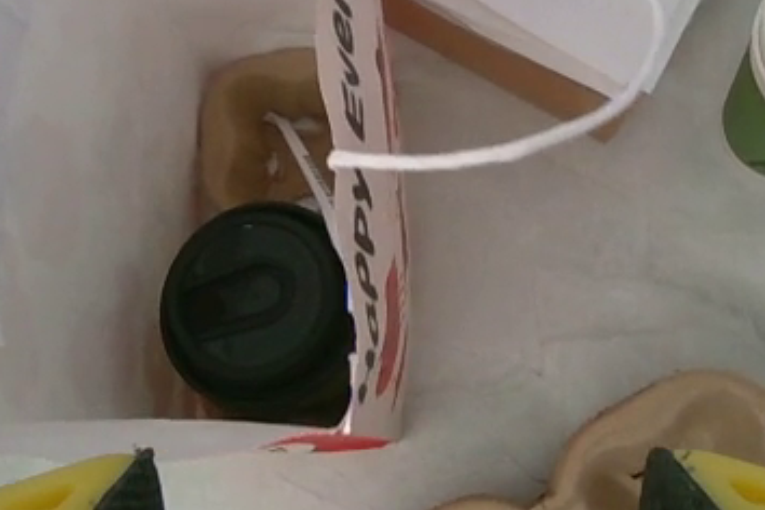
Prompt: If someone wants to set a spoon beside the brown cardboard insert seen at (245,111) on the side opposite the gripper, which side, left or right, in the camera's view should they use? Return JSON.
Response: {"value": "left"}

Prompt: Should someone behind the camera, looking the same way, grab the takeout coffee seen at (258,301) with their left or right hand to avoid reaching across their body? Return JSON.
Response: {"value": "left"}

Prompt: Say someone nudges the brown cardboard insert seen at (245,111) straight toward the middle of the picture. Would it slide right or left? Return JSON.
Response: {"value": "right"}

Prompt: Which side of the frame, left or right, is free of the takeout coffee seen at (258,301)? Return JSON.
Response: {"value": "right"}

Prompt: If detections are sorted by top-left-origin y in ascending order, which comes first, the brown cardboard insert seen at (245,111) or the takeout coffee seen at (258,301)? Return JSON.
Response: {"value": "the brown cardboard insert"}

